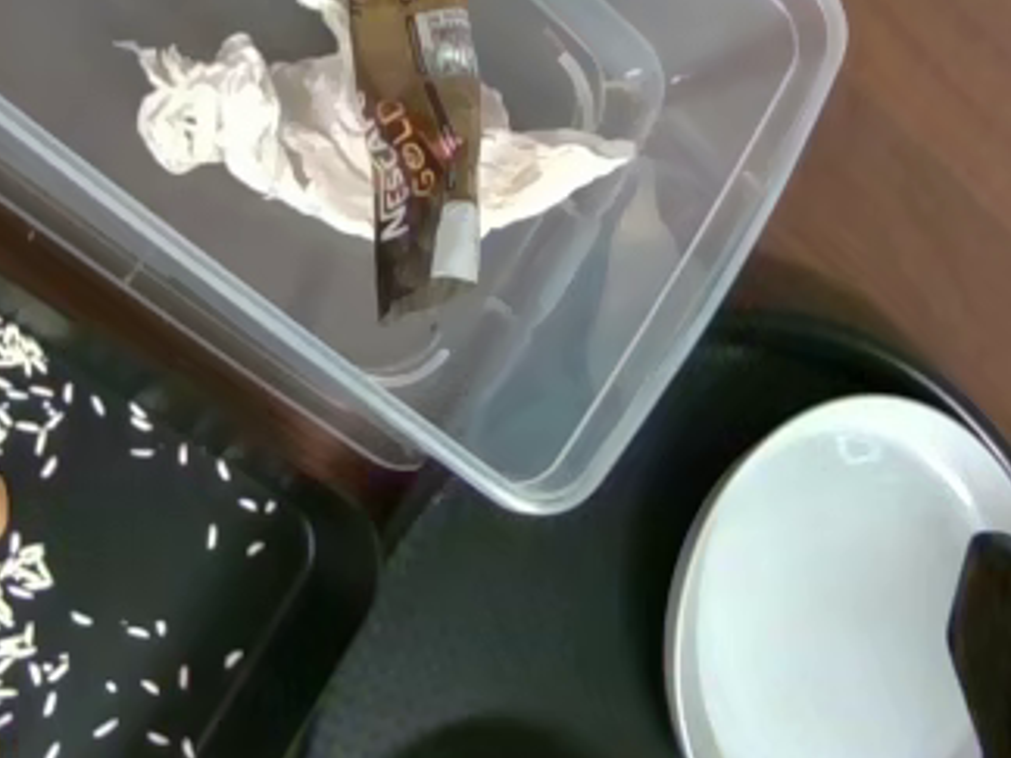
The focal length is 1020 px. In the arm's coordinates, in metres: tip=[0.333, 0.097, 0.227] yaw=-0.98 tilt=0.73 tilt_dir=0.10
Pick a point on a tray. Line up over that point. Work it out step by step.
Tray: at (213, 559)
Where the gripper would land: (167, 467)
Offset right in the picture ≈ 0.016 m
Offset up in the picture ≈ -0.029 m
Picture right, in the arm's axes = (cos(yaw), sin(yaw)) = (cos(-0.98), sin(-0.98)) = (0.557, -0.830)
Picture up, in the arm's axes = (-sin(yaw), cos(yaw)) = (0.830, 0.557)
Move = offset right × picture right + offset up × picture up = 0.016 × (0.557, -0.830) + (-0.029) × (0.830, 0.557) = (-0.015, -0.029) m
New position = tip + move = (0.333, 0.097) + (-0.015, -0.029) = (0.318, 0.068) m
Distance to move = √((-0.015)² + (-0.029)²) = 0.033 m
Lined up before moving (within 0.02 m)? 0.033 ≥ 0.02, so no
